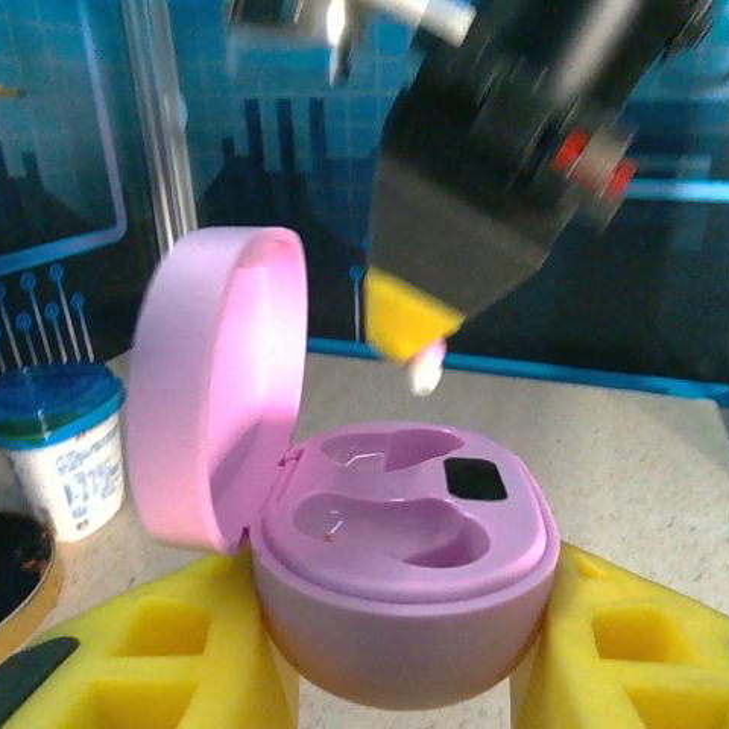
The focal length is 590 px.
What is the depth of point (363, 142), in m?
0.700
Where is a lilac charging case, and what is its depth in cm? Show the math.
Position in the image: (401, 539)
Endpoints: (145, 304), (510, 672)
Apparent span = √((510 - 145)² + (672 - 304)²) = 518 px
True span ≈ 6.1 cm
Depth = focal length · true span / apparent span = 590 · 6.1 / 518 = 6.9 cm
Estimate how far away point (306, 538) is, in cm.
7.0
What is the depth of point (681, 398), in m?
0.630
